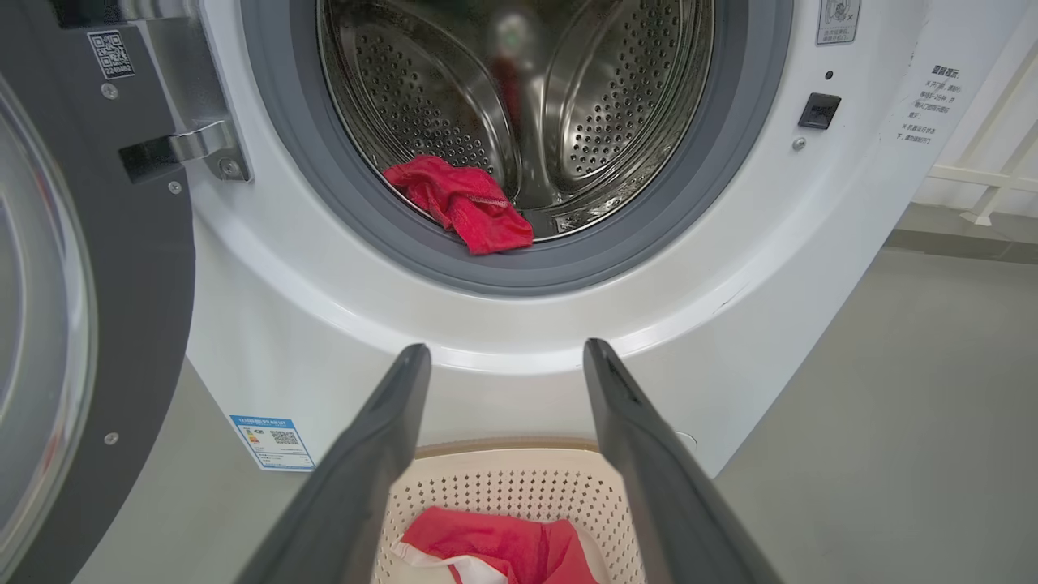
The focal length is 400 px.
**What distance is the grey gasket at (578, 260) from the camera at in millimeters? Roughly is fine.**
313 millimeters

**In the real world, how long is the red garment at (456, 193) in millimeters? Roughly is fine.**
125 millimeters

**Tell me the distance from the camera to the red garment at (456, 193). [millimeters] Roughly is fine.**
356 millimeters

